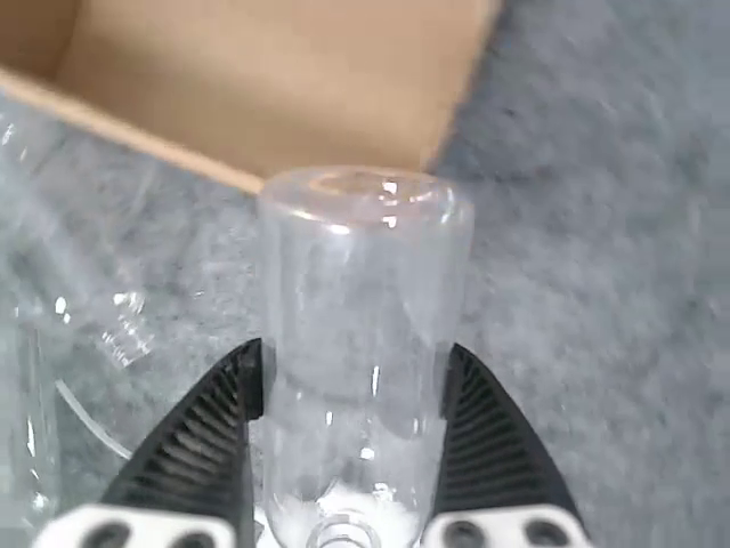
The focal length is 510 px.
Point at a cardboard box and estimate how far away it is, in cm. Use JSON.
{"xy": [286, 69], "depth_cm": 21.1}
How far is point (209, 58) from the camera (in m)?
0.213
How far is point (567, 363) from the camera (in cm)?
21.2
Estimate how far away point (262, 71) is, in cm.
21.2
